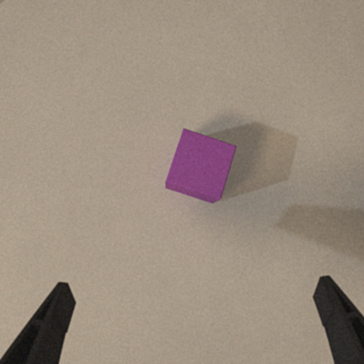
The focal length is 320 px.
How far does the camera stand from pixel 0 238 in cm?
16.7

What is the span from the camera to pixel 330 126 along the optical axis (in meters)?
0.19

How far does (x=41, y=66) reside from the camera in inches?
7.23

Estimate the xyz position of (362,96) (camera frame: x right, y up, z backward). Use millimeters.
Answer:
(130, 62, -195)

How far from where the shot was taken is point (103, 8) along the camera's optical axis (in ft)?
0.63

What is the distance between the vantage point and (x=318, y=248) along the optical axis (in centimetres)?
17.8

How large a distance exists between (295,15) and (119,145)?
0.523 ft

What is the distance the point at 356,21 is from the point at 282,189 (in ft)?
0.53

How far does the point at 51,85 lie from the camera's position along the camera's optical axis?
0.598 ft

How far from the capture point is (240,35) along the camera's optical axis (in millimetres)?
195

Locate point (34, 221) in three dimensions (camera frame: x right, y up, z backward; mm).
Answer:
(-86, -23, -170)

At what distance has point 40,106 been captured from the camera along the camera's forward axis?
0.590 ft
